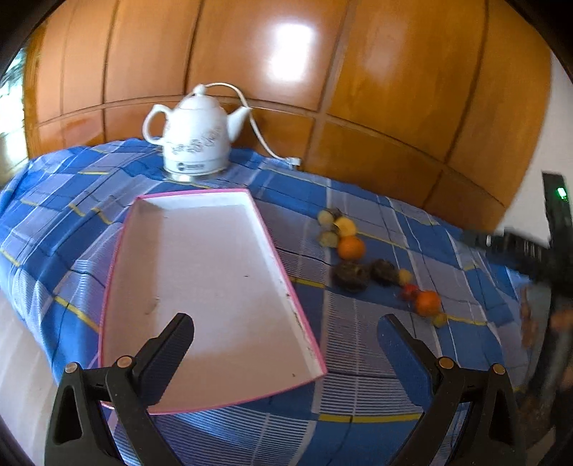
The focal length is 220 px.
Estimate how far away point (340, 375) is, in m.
0.187
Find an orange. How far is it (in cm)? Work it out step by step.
Position in the image: (351, 246)
Opposite edges: (337, 248), (365, 248)
Apparent span = 365 - 337 = 28 px
Real span: about 4.2 cm
Distance from the camera = focal length * real span / apparent span = 220 * 4.2 / 28 = 33.0 cm
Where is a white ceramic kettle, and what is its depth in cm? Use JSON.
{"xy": [200, 133], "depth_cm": 35.1}
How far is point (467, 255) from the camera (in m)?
0.404
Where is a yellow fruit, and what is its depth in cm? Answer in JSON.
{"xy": [347, 228], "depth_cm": 34.7}
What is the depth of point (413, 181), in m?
0.540
